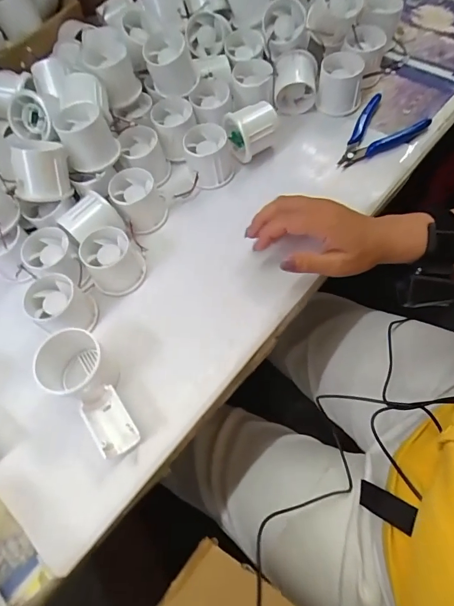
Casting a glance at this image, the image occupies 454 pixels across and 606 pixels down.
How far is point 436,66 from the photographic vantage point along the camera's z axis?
1.743ft

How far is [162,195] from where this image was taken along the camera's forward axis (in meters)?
0.460

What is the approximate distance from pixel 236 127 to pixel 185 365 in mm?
282

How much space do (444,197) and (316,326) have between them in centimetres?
51.0

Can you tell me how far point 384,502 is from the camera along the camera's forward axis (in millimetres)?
381

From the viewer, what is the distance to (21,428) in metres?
0.374

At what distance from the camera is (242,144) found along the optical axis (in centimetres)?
47.9

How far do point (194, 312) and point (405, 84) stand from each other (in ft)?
1.358

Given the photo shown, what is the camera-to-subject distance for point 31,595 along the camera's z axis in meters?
0.314

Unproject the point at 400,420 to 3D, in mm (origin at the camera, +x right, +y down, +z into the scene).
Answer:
(206, 139, 469)

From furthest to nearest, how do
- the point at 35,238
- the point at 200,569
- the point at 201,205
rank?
the point at 201,205, the point at 35,238, the point at 200,569

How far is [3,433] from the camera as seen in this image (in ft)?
1.219

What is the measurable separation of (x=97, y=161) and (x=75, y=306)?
166mm

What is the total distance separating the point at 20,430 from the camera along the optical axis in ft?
1.223

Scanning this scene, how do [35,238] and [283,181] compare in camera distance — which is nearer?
[35,238]

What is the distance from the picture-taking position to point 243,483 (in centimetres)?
50.7

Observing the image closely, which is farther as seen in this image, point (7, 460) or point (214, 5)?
point (214, 5)

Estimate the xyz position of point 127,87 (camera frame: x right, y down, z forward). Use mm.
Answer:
(-120, -259, 478)

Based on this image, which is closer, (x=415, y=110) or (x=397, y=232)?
(x=397, y=232)

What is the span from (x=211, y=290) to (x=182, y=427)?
14.9 centimetres

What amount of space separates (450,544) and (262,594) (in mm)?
189

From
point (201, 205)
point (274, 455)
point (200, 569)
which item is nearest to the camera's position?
point (200, 569)

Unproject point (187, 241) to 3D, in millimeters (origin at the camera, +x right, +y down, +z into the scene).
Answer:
(-45, -70, 457)
